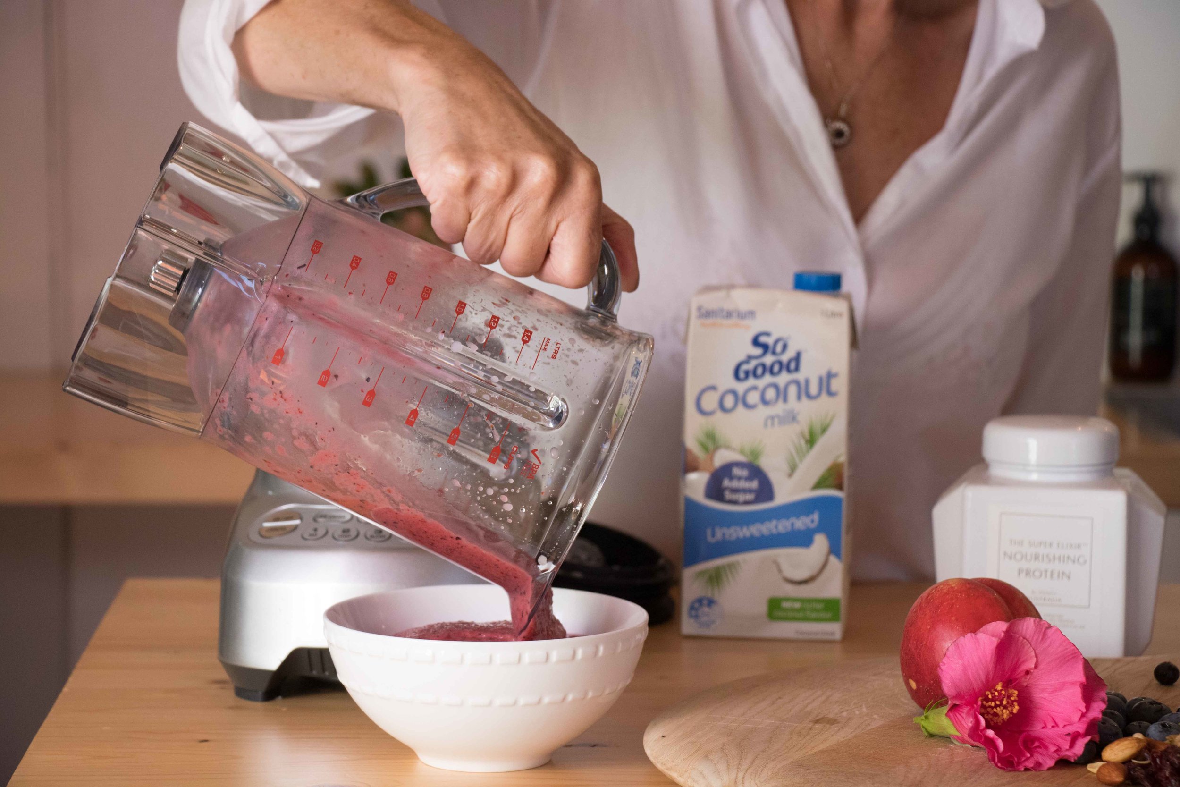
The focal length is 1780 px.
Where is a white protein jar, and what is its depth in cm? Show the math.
Location: (1058, 528)
Edge pixels: (983, 429), (1150, 635)
Span in the image = √((1150 − 983)² + (635 − 429)²) = 265 px
Actual span ≈ 14.8 cm
Distance from the camera = focal length × actual span ÷ span in the image = 1780 × 14.8 ÷ 265 = 99.4 cm
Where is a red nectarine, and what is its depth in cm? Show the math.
Location: (950, 625)
Edge pixels: (902, 672), (1004, 582)
Span in the image = √((1004 − 902)² + (672 − 582)²) = 136 px
Actual span ≈ 6.7 cm
Distance from the camera = focal length × actual span ÷ span in the image = 1780 × 6.7 ÷ 136 = 87.7 cm
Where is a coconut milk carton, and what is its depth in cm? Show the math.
Location: (766, 461)
Edge pixels: (759, 635), (773, 291)
Span in the image = √((773 − 759)² + (635 − 291)²) = 344 px
Actual span ≈ 20.6 cm
Distance from the camera = focal length × actual span ÷ span in the image = 1780 × 20.6 ÷ 344 = 106.6 cm
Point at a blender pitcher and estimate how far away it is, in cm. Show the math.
Location: (366, 364)
Edge pixels: (125, 250), (602, 472)
Span in the image = √((602 − 125)² + (472 − 250)²) = 526 px
Actual span ≈ 24.2 cm
Distance from the camera = focal length × actual span ÷ span in the image = 1780 × 24.2 ÷ 526 = 81.9 cm
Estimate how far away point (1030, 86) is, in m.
1.37
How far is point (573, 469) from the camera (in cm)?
82.2
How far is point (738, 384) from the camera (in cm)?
106.4
